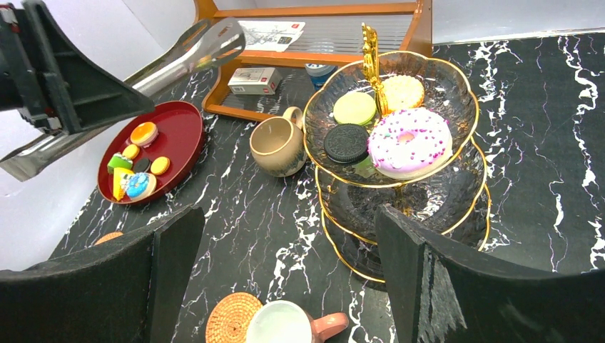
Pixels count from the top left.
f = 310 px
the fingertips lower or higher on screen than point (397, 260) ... higher
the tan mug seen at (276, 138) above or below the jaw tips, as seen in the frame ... above
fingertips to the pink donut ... 14.8 cm
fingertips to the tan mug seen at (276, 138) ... 44.1 cm
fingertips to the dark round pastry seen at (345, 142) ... 16.4 cm
